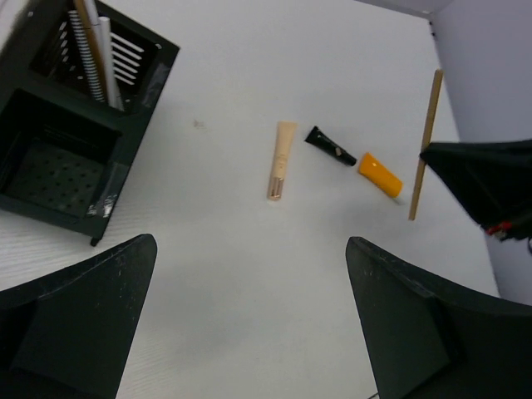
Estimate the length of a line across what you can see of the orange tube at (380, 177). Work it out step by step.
True span ≈ 9.5 cm
Endpoints: (361, 159), (399, 194)
Span in pixels = √((399 − 361)² + (194 − 159)²) = 52 px
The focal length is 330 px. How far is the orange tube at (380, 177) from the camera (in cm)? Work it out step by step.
Distance from the camera = focal length × true span / span in pixels = 330 × 9.5 / 52 = 60.3 cm
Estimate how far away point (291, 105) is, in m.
0.516
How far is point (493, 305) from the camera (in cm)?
6.8
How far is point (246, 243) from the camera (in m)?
0.438
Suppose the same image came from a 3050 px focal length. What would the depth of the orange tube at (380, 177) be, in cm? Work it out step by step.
Distance from the camera = focal length × true span / span in pixels = 3050 × 9.5 / 52 = 557.2 cm
